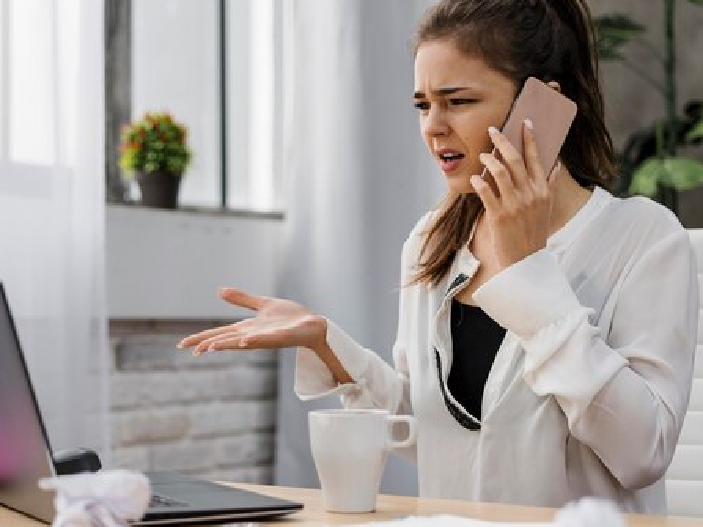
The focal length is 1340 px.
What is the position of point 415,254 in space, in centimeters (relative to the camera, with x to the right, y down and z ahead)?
(9, -1, 192)

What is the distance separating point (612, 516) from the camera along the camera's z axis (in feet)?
2.32

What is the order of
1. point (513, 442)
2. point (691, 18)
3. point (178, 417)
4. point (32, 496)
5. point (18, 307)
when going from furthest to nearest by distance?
point (691, 18)
point (178, 417)
point (18, 307)
point (513, 442)
point (32, 496)

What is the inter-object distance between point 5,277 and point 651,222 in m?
1.26

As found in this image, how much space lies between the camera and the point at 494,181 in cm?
157

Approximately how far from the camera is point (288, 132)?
132 inches

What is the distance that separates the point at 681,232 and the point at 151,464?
1.59m

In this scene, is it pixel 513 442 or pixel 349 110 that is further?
pixel 349 110

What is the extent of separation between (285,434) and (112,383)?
1.90ft

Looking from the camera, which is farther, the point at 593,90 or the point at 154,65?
the point at 154,65

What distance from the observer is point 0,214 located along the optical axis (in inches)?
95.1

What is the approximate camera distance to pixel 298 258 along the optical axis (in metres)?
3.26

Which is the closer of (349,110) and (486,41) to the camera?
(486,41)

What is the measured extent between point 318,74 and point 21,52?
949 millimetres

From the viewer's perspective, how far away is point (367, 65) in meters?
3.27

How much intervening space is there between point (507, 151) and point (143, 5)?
1.75 m

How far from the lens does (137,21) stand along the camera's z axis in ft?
10.0

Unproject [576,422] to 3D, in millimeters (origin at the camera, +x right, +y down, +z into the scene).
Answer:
(251, 177, 1506)

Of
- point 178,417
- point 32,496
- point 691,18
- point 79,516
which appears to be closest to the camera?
point 79,516

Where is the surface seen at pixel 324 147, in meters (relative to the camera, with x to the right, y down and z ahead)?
(-0.06, -0.28, 3.24)

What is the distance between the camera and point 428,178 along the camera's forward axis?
131 inches

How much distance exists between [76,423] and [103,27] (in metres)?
0.78

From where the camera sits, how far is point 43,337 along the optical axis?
2501mm
